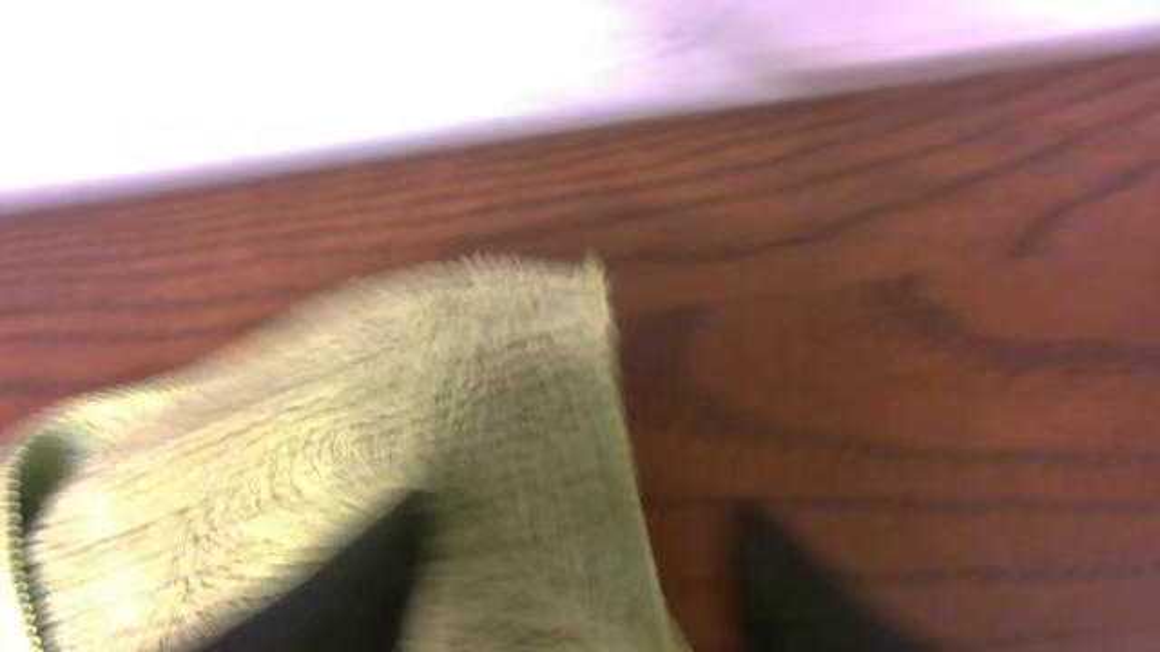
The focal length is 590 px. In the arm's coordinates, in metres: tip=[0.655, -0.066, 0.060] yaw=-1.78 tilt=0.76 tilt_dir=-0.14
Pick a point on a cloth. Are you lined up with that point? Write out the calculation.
Cloth: pixel (203, 479)
Where the gripper would land if lowered straight down: (588, 534)
Gap right in the picture ≈ -0.100 m
Gap up in the picture ≈ 0.013 m
Picture right, in the arm's axes = (cos(yaw), sin(yaw)) = (cos(-1.78), sin(-1.78)) = (-0.208, -0.978)
Picture up, in the arm's axes = (-sin(yaw), cos(yaw)) = (0.978, -0.208)
Move = gap right × picture right + gap up × picture up = -0.100 × (-0.208, -0.978) + 0.013 × (0.978, -0.208) = (0.034, 0.095) m
New position = tip + move = (0.655, -0.066) + (0.034, 0.095) = (0.689, 0.029) m
Length of the move = √(0.034² + 0.095²) = 0.101 m
Lined up (within 0.02 m)? 0.101 ≥ 0.02, so no
